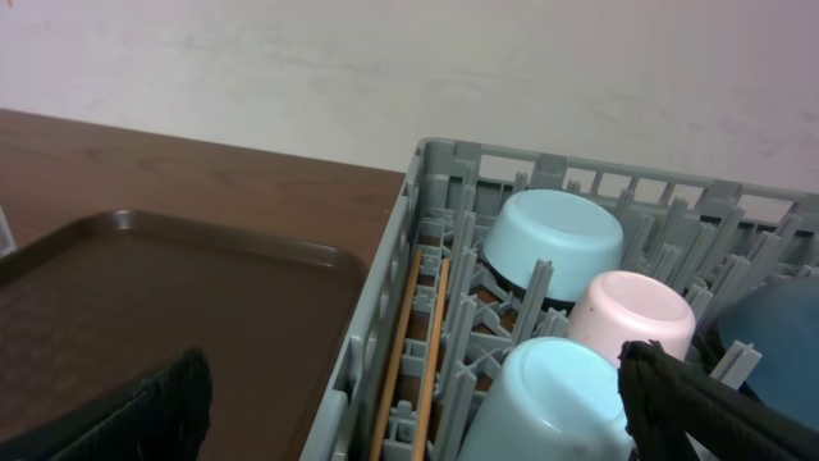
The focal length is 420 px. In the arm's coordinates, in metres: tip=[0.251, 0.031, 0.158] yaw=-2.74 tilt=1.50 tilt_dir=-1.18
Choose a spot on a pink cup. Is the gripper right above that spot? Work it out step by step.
Pink cup: pixel (630, 309)
Going straight down, the gripper lands: below the image
Offset right in the image ~ 0.127 m
Offset up in the image ~ 0.109 m
Image right, in the arm's axes = (cos(yaw), sin(yaw)) = (cos(-2.74), sin(-2.74)) = (-0.920, -0.391)
Image up, in the arm's axes = (-sin(yaw), cos(yaw)) = (0.391, -0.920)
Move = offset right * image right + offset up * image up = 0.127 * (-0.920, -0.391) + 0.109 * (0.391, -0.920) = (-0.074, -0.150) m
New position = tip + move = (0.251, 0.031) + (-0.074, -0.150) = (0.177, -0.119) m
Distance to move = sqrt((-0.074)**2 + (-0.150)**2) = 0.167 m
Lined up (within 0.02 m)? 0.167 >= 0.02, so no
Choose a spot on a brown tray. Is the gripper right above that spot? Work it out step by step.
Brown tray: pixel (141, 286)
Going straight down, the gripper lands: below the image
Offset right in the image ~ -0.214 m
Offset up in the image ~ 0.217 m
Image right, in the arm's axes = (cos(yaw), sin(yaw)) = (cos(-2.74), sin(-2.74)) = (-0.920, -0.391)
Image up, in the arm's axes = (-sin(yaw), cos(yaw)) = (0.391, -0.920)
Move = offset right * image right + offset up * image up = -0.214 * (-0.920, -0.391) + 0.217 * (0.391, -0.920) = (0.282, -0.116) m
New position = tip + move = (0.251, 0.031) + (0.282, -0.116) = (0.533, -0.085) m
Distance to move = sqrt(0.282**2 + (-0.116)**2) = 0.305 m
Lined up (within 0.02 m)? 0.305 >= 0.02, so no
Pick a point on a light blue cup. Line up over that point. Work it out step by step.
Light blue cup: pixel (556, 228)
Going straight down, the gripper lands: below the image
Offset right in the image ~ 0.122 m
Offset up in the image ~ 0.215 m
Image right, in the arm's axes = (cos(yaw), sin(yaw)) = (cos(-2.74), sin(-2.74)) = (-0.920, -0.391)
Image up, in the arm's axes = (-sin(yaw), cos(yaw)) = (0.391, -0.920)
Move = offset right * image right + offset up * image up = 0.122 * (-0.920, -0.391) + 0.215 * (0.391, -0.920) = (-0.028, -0.246) m
New position = tip + move = (0.251, 0.031) + (-0.028, -0.246) = (0.223, -0.215) m
Distance to move = sqrt((-0.028)**2 + (-0.246)**2) = 0.248 m
Lined up before moving (within 0.02 m)? 0.248 >= 0.02, so no
